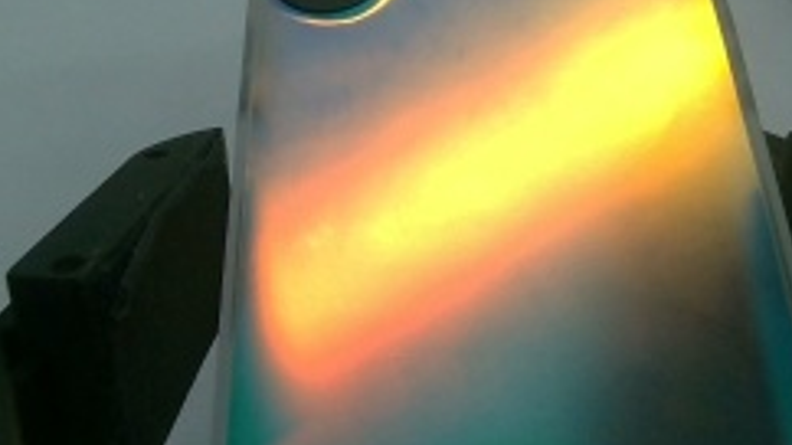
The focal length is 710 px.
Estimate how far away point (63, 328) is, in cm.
6.8
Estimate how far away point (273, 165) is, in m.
0.085
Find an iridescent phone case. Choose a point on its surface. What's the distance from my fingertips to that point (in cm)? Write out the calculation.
Where the fingertips would meet: at (492, 176), depth ≈ 11.2 cm
Iridescent phone case: at (528, 377), depth ≈ 7.5 cm
Forward = object depth − fingertip depth = 7.5 − 11.2 = -3.7 cm
Right of the fingertips ≈ 0.1 cm
Down from the fingertips ≈ 2.1 cm
Distance = √(forward² + right² + down²) = √((-3.7)² + 0.1² + 2.1²) = 4.3 cm
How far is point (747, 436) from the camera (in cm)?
7.3
